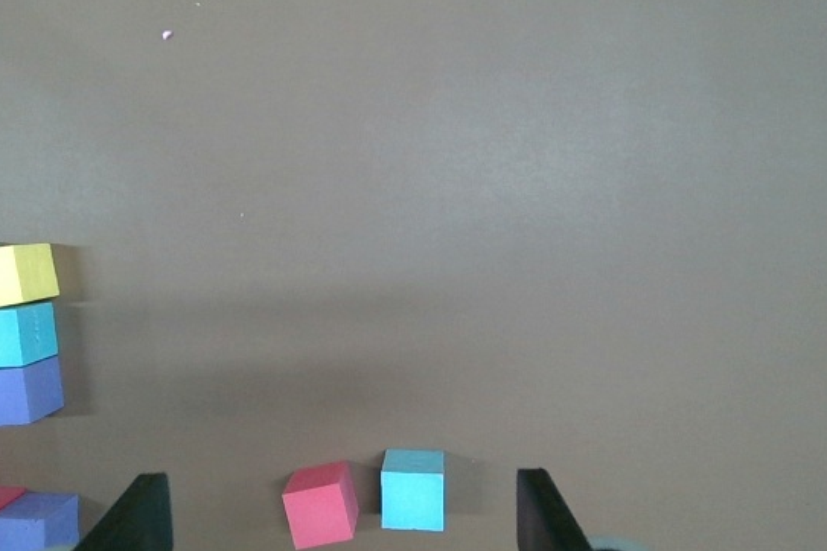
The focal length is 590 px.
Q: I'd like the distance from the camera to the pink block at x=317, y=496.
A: 22.9 inches.
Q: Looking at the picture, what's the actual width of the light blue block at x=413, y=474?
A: 2.4 inches.
